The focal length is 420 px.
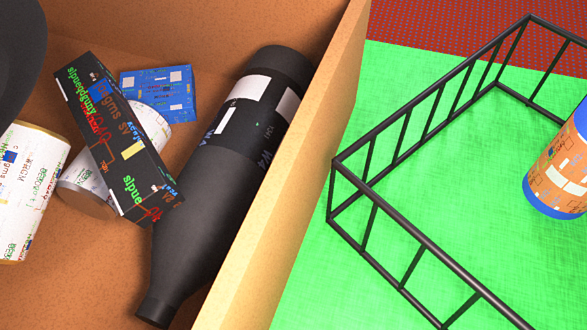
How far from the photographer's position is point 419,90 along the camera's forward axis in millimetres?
564

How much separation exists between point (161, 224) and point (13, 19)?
26.0 cm

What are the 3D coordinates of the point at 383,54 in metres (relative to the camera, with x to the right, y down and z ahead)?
(0.129, -0.158, 0.606)

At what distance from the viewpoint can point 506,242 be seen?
0.435 metres

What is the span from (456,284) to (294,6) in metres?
0.327

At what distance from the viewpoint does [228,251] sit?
0.366 metres

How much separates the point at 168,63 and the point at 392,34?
117.0 centimetres

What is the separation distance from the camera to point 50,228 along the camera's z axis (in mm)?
447

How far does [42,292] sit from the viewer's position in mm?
407

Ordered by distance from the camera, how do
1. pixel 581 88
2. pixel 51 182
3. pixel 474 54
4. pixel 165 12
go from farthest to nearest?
pixel 581 88 → pixel 165 12 → pixel 474 54 → pixel 51 182

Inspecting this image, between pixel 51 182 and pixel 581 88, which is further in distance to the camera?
pixel 581 88

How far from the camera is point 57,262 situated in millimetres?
425

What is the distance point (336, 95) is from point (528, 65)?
1364 mm

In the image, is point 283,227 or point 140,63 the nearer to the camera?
point 283,227

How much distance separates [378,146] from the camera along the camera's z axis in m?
0.510

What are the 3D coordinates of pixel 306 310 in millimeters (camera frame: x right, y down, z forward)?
(13, 137, 397)

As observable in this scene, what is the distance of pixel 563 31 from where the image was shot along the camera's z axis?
459 millimetres
